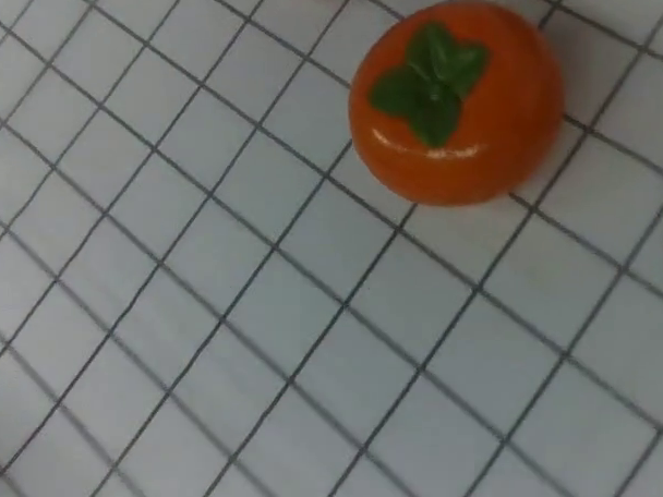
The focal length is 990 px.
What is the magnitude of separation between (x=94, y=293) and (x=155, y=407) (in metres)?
0.075

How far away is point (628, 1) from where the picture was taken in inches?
16.63

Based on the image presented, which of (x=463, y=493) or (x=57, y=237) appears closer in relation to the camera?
(x=463, y=493)

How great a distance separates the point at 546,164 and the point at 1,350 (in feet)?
0.984

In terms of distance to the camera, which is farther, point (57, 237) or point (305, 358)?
point (57, 237)

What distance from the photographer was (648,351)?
0.372m

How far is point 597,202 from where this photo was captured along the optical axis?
1.317ft

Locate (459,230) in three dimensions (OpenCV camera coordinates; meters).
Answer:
(0.056, -0.008, 0.429)

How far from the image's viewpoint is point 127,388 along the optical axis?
49.0 cm

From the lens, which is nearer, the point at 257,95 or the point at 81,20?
the point at 257,95

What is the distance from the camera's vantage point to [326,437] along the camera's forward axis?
1.410ft

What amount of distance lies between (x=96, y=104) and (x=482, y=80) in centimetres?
26.1

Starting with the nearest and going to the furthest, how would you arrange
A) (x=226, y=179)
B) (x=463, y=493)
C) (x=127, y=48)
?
(x=463, y=493) < (x=226, y=179) < (x=127, y=48)

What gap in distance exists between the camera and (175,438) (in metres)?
0.468

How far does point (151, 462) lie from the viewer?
1.542 ft

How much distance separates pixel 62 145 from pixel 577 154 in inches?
11.49

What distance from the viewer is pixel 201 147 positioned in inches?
20.32

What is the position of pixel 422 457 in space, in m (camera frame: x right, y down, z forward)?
(0.037, 0.086, 0.405)

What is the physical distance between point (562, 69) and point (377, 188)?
0.325 ft

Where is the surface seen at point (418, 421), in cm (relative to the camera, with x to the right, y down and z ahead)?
(3.6, 7.2, 41.1)

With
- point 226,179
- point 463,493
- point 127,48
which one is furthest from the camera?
point 127,48

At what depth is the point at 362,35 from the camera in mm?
487

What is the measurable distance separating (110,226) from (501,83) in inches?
9.43
